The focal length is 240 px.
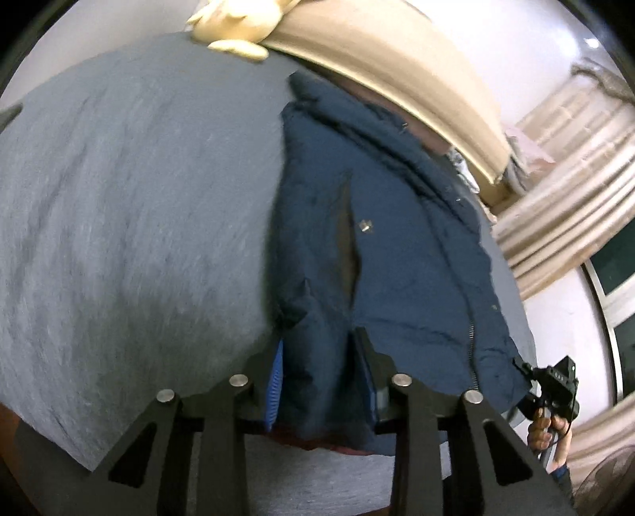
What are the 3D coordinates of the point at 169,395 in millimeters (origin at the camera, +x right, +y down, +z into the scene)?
(-49, 41, 62)

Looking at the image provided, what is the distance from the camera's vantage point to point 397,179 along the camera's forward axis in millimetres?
307

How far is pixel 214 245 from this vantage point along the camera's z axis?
0.138 m

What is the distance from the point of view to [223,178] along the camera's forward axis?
0.166 meters

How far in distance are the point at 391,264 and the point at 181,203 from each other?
0.161 meters

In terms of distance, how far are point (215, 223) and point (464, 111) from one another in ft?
2.805

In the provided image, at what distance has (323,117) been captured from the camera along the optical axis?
269 millimetres

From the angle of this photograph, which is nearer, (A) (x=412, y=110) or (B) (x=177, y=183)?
(B) (x=177, y=183)

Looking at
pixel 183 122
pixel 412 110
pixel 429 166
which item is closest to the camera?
pixel 183 122

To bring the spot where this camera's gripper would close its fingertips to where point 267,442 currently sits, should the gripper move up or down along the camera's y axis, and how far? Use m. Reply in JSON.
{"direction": "down", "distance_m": 0.055}

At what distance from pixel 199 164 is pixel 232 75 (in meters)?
0.243

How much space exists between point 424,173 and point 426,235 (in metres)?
0.132

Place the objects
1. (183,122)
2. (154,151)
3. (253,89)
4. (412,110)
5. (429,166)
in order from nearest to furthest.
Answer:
1. (154,151)
2. (183,122)
3. (253,89)
4. (429,166)
5. (412,110)

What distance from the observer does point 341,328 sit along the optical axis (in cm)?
12.6

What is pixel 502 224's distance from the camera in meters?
1.306

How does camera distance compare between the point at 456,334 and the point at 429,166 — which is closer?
the point at 456,334

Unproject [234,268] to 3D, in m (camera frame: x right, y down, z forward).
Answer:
(-0.049, -0.001, 0.140)

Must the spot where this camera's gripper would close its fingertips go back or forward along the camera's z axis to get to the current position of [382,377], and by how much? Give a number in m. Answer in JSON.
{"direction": "back", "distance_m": 0.050}

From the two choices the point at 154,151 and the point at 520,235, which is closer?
the point at 154,151

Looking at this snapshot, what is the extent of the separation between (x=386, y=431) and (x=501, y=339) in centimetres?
30.7

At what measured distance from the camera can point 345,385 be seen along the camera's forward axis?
110 millimetres

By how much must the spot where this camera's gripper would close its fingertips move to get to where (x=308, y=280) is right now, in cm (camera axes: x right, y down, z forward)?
(-0.4, -3.0, 0.2)

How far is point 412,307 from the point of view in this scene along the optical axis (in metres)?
0.176

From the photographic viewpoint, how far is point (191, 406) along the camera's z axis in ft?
0.210

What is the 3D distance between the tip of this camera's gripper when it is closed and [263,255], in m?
0.062

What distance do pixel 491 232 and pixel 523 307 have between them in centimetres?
33.5

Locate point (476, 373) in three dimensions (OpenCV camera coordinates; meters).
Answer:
(0.166, 0.105, 0.195)
